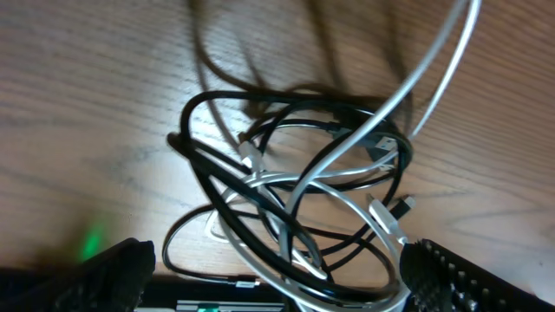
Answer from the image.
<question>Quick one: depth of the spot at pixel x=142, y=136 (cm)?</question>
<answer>I'd estimate 17.2 centimeters.</answer>
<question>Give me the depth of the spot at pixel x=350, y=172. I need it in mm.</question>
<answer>The spot at pixel x=350, y=172 sits about 209 millimeters away.</answer>
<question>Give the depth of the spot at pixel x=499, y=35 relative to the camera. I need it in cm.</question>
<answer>Around 15.1 centimeters.</answer>
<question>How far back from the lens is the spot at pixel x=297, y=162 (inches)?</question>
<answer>7.9 inches or so.</answer>
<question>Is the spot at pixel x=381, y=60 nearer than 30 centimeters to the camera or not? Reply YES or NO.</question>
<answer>YES.</answer>
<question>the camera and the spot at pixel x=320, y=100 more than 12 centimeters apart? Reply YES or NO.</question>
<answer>YES.</answer>
